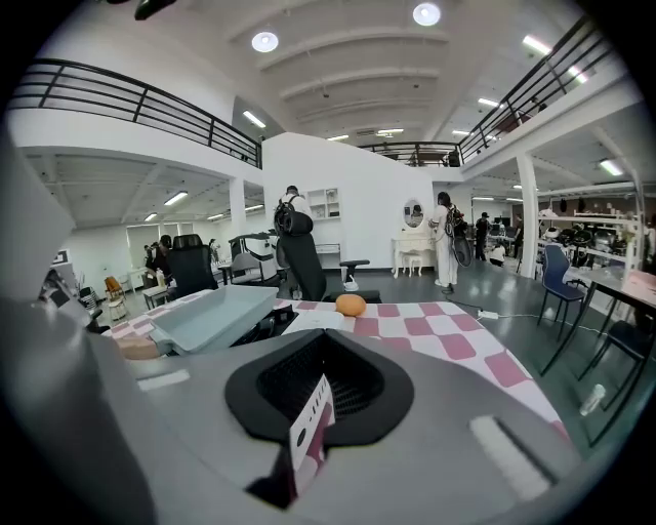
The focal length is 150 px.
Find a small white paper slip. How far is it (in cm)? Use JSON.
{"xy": [309, 320], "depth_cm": 30.0}
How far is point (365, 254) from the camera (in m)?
3.454
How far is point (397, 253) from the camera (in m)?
2.898
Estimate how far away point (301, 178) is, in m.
3.513
